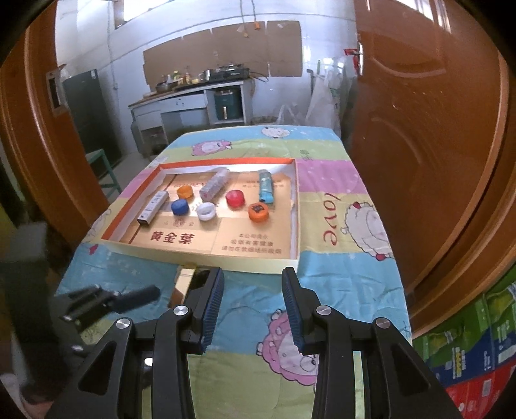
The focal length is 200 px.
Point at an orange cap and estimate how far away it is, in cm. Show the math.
Pixel: (258, 211)
Edge pixels: (248, 214), (268, 210)
Size in pixels = √((268 − 248)² + (214 − 210)²) = 20 px
True size ≈ 2.8 cm
Distance = focal length × true size ÷ size in pixels = 200 × 2.8 ÷ 20 = 28.0 cm
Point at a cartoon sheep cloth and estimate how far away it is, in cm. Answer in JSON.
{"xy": [364, 226], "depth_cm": 26.7}
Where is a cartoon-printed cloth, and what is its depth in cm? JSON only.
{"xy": [253, 373], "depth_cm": 14.8}
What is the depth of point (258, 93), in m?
1.71
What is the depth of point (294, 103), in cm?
132.7
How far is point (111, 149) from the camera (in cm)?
211.8
